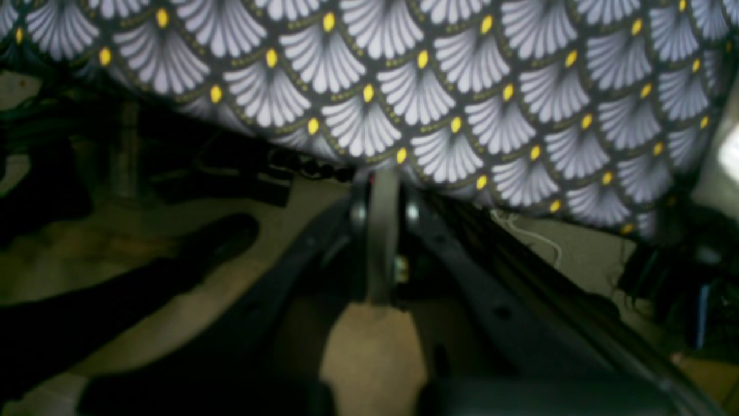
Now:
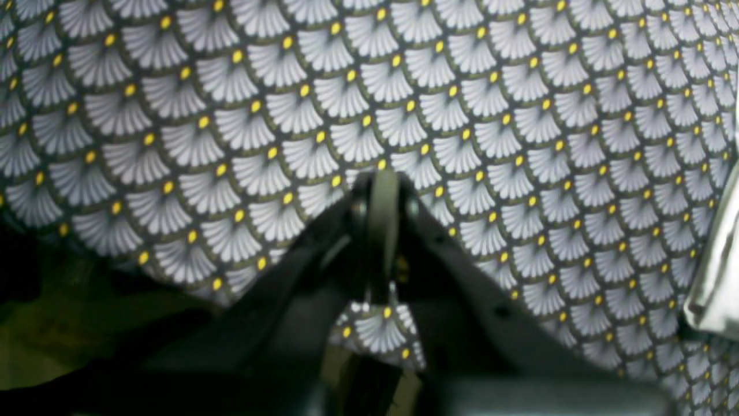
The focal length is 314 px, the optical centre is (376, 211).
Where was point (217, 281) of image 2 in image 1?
[214, 86]
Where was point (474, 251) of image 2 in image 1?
[591, 18]
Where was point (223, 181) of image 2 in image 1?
out of view
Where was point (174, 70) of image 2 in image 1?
out of view
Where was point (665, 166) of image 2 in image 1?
out of view
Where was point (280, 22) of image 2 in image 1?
out of view
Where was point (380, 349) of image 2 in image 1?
[447, 175]
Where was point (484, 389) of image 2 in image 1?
on the gripper
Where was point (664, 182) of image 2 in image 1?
out of view
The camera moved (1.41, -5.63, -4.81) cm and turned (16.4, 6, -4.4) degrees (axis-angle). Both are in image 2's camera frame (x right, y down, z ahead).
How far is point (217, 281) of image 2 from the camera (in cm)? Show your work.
Match in image 1: (214, 86)
Lens distortion: small
With the camera's turn undone = (214, 86) rotated by (-16.4, -6, 4.4) degrees = (191, 165)
Shift in y = 165 - 281 = -116 px
Pixels from centre = 165 - 211 = -46 px
Depth = (focal length × move down - pixels from centre × move ahead) / shift = (314 × (-5.63) - (-46) × (-4.81)) / (-116) = (-1767.82 - 221.26) / (-116) = -1989.08 / (-116) = 17.1 cm
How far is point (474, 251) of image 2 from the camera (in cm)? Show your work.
Match in image 1: (591, 18)
Lens distortion: small
With the camera's turn undone = (591, 18) rotated by (-16.4, -6, 4.4) degrees = (535, 146)
Shift in y = 146 - 251 = -105 px
Pixels from centre = 146 - 211 = -65 px
Depth = (focal length × move down - pixels from centre × move ahead) / shift = (314 × (-5.63) - (-65) × (-4.81)) / (-105) = (-1767.82 - 312.65) / (-105) = -2080.47 / (-105) = 19.8 cm
